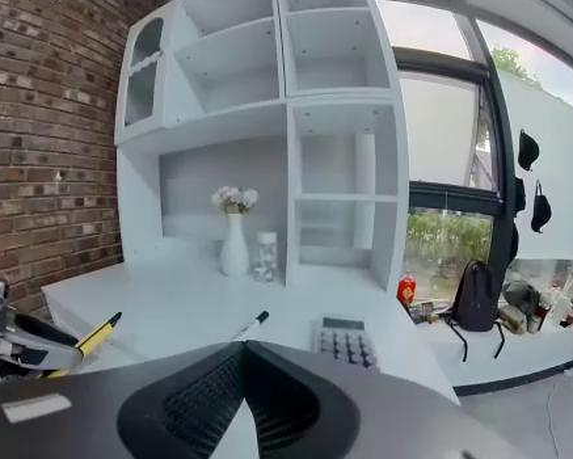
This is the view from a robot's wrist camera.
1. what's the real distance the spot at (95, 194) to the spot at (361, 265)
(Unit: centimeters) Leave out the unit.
113.6
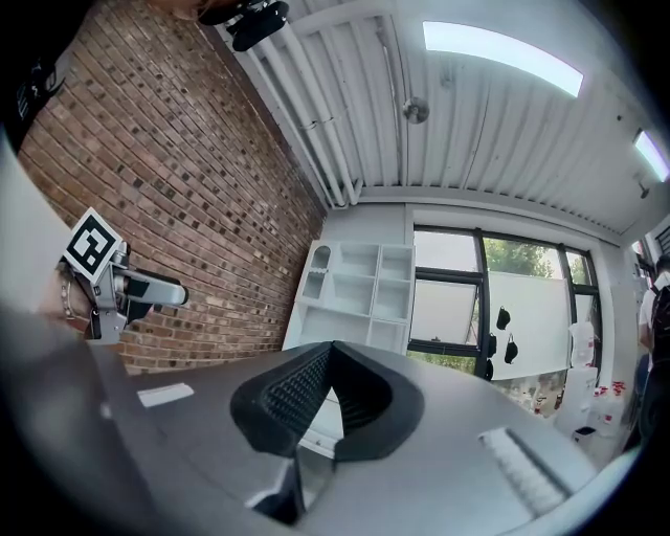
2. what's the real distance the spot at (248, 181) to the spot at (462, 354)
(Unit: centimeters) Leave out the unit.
246.6
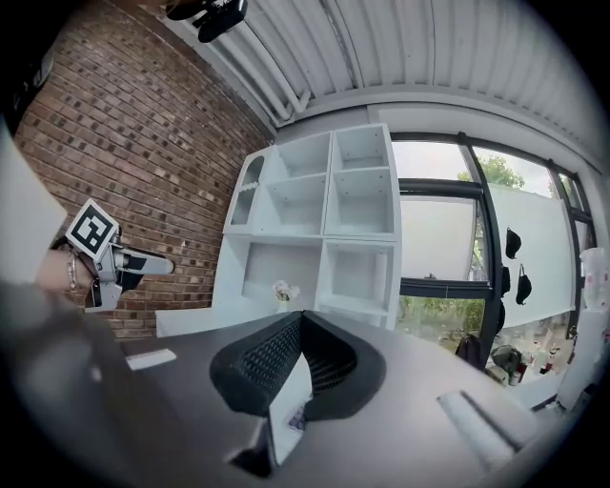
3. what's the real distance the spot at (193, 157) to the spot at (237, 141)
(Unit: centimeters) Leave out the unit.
45.8
